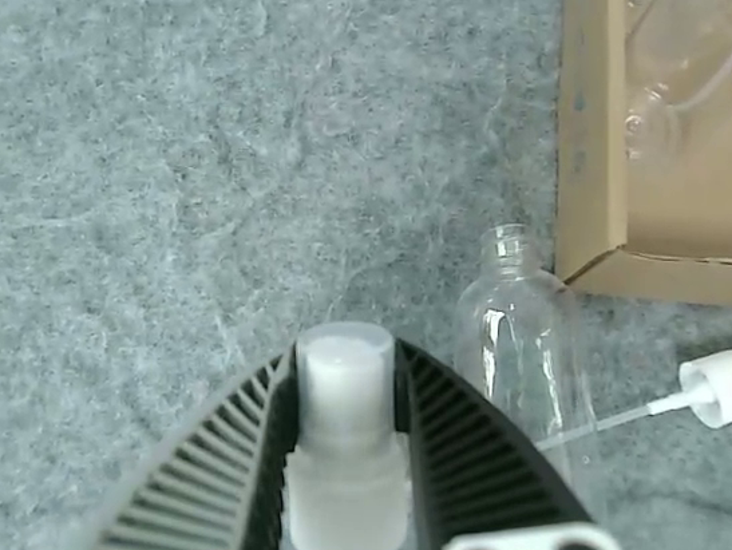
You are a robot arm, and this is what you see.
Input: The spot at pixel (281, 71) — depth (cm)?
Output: 27.2 centimetres
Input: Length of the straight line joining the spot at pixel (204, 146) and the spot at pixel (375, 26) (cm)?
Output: 9.4 centimetres
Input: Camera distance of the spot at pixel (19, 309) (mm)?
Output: 253 millimetres
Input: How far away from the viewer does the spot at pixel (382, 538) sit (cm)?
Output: 12.9 centimetres
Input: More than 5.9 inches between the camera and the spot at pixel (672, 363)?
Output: Yep
